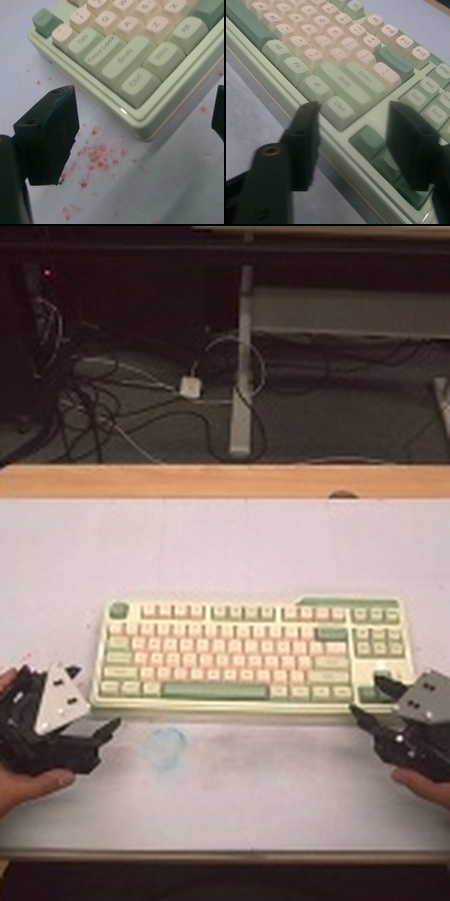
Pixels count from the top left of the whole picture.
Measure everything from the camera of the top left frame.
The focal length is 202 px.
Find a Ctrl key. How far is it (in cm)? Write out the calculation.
Location: (138, 86)
Edges: (127, 99), (150, 73)
Size in pixels = sqrt((150 - 127)**2 + (99 - 73)**2) = 35 px
Real size ~ 2.1 cm
Depth = focal length * real size / size in pixels = 202 * 2.1 / 35 = 12.1 cm
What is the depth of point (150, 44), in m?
0.130
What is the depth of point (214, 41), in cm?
12.7
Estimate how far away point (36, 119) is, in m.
0.074
